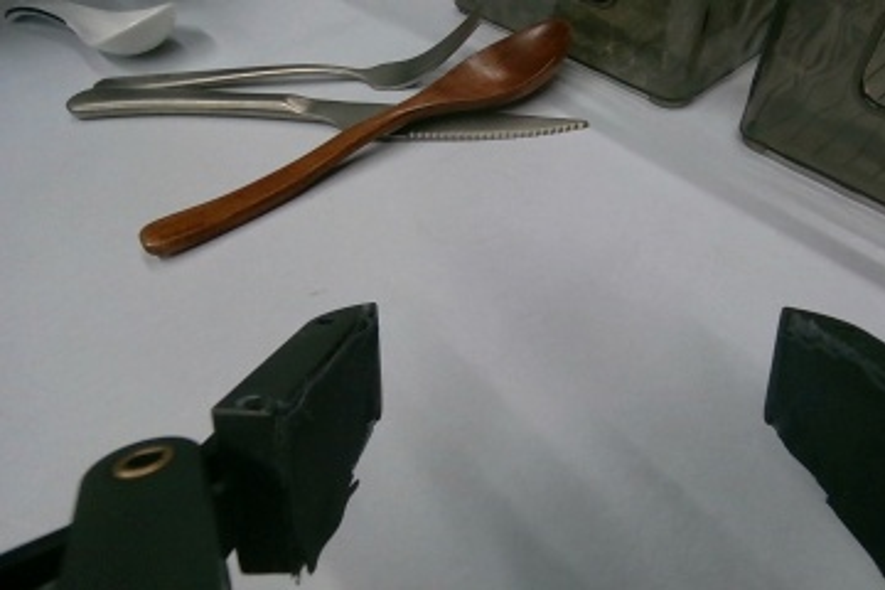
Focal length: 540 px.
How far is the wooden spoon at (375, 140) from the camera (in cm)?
20.5
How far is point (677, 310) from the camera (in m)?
0.153
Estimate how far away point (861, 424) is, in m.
0.073
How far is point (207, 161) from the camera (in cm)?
21.5
